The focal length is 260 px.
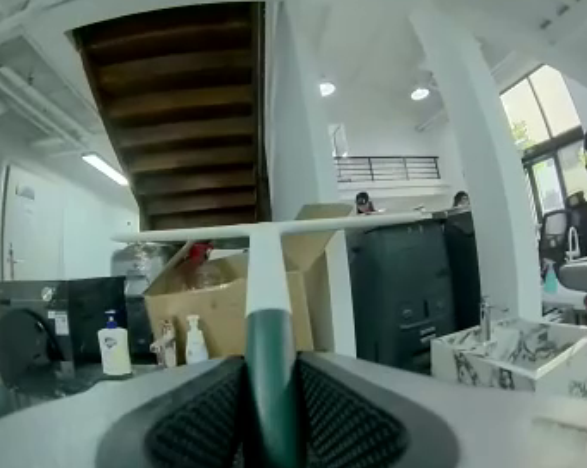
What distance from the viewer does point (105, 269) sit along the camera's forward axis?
3.368 metres

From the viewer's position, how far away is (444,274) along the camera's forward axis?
1.302 metres

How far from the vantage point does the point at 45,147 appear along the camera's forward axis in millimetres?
2057

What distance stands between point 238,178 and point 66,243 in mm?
2418

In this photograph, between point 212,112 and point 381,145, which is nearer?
point 212,112

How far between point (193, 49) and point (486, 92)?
6.020 feet

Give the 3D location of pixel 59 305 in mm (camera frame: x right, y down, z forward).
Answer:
(-1021, 324, 863)

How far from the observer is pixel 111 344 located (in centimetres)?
63.2

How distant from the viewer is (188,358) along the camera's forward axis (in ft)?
2.274

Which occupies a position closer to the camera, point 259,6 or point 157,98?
point 259,6

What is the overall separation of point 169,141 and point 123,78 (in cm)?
62.8

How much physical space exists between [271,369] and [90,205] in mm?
4250

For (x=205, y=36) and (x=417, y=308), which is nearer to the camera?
(x=417, y=308)

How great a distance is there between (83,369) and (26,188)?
266.9 centimetres

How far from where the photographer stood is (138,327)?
4.702ft

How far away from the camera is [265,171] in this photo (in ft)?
8.457

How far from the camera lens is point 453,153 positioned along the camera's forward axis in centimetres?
657.3

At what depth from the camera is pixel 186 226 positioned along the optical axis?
269.9 cm

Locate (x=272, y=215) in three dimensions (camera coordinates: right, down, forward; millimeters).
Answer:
(-213, -190, 2713)

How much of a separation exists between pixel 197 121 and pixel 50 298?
65.49 inches

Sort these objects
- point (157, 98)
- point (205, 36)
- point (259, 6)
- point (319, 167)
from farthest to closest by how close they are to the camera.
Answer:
point (157, 98) > point (205, 36) > point (259, 6) > point (319, 167)

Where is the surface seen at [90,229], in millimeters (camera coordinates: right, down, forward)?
(-2915, -59, 3104)

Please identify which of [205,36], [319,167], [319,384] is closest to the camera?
[319,384]
